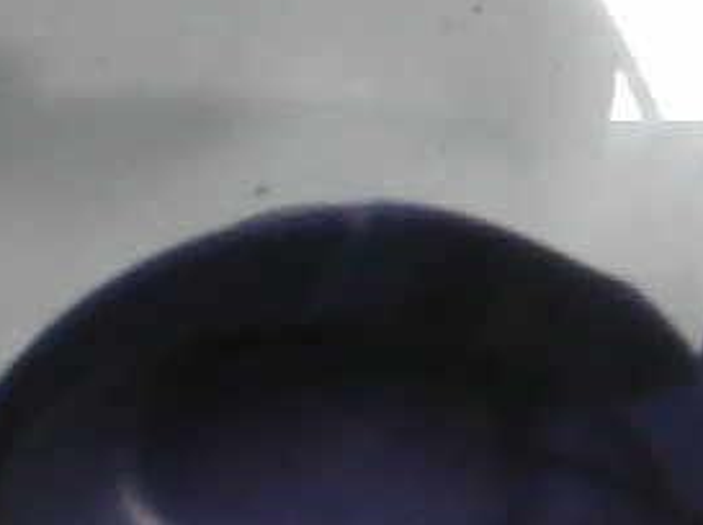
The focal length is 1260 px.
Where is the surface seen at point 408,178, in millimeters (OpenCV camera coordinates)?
(7, -10, 155)

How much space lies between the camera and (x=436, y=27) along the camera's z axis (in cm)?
14.5

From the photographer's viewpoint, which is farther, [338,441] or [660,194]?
[660,194]

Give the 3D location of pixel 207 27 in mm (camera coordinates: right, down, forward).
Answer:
(-16, -26, 140)

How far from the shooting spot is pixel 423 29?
0.475ft

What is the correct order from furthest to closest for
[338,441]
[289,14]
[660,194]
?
[660,194] → [289,14] → [338,441]

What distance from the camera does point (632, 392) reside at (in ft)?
0.332

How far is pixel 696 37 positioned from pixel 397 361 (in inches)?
2.80

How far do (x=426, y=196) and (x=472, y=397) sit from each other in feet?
0.184

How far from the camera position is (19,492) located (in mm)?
99

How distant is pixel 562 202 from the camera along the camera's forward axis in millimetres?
160

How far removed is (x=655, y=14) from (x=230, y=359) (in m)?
0.076

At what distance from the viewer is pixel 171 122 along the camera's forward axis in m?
0.146

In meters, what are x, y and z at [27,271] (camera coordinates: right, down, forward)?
(-0.039, 0.001, 0.153)

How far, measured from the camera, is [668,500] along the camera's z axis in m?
0.107

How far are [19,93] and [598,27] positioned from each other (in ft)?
0.223

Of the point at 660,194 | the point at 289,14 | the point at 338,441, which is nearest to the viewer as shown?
the point at 338,441

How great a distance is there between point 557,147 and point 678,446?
5.9 centimetres

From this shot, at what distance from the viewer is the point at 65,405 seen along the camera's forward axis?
97 mm

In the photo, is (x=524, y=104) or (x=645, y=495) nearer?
(x=645, y=495)

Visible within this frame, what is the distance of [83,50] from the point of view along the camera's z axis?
5.49 inches
